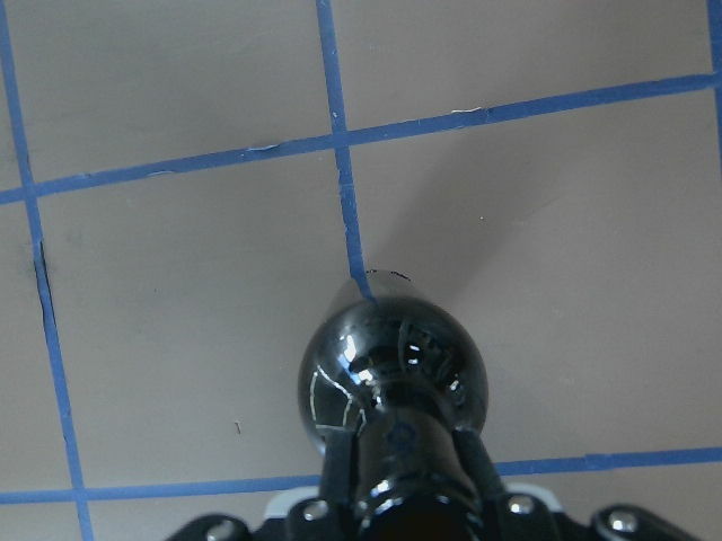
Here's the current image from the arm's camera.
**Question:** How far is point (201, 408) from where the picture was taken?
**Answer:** around 387 mm

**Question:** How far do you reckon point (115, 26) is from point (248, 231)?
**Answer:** around 176 mm

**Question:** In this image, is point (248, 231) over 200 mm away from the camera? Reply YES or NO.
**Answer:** YES

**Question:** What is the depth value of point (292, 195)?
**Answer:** around 364 mm

